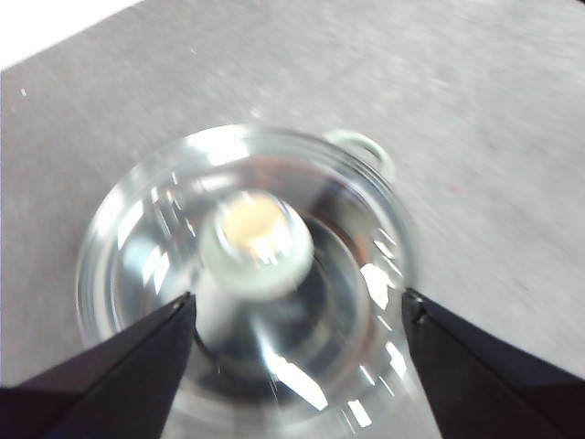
Need the closer of the knob at <256, 241> and the point at <458, 240> to the camera.
=> the knob at <256, 241>
Does the gap between the lens and the lid at <138, 238> exceed 500 mm?
=> no
what is distance of the point at <289, 102> to the camera
=> about 550 mm
does the point at <32, 237> sit closer to the lens than the point at <275, 118> does
=> yes
What's the length of the vector from the lid at <138, 238> to the knob at <256, 241>?
=> about 125 mm
How much distance separates the camera from the point at <482, 380>?
=> about 88 mm
